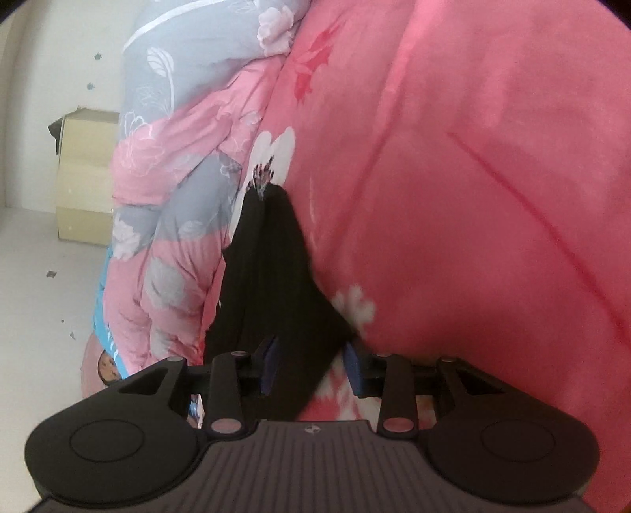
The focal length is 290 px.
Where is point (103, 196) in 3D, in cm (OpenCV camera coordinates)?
(-155.7, -55.6, 175.5)

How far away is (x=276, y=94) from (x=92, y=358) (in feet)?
5.413

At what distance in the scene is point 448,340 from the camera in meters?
0.097

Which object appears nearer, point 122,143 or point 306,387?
point 306,387

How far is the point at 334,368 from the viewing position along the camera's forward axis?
6.13 inches

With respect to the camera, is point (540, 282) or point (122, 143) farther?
point (122, 143)

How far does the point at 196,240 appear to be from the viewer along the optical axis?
19.00 inches

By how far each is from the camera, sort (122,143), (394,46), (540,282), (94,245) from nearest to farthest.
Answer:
(540,282) → (394,46) → (122,143) → (94,245)

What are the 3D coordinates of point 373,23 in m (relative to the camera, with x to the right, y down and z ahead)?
(0.051, -0.210, 0.181)

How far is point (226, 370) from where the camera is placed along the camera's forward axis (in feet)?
0.273

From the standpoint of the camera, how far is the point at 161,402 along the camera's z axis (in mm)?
61

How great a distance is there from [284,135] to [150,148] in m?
0.225

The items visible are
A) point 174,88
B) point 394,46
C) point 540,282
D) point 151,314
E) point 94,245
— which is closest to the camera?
point 540,282

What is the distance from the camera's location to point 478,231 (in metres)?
0.092

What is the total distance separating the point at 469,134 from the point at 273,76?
398 millimetres

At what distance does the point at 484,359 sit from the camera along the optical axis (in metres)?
0.081

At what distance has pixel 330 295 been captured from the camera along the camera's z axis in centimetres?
17.3

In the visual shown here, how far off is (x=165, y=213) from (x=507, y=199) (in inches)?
20.51

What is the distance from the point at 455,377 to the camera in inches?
2.91

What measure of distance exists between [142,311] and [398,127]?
62.3 cm

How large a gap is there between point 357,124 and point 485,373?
0.169 m

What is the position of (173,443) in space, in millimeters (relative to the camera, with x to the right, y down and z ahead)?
(-28, 35, 48)

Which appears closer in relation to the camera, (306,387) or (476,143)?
(476,143)
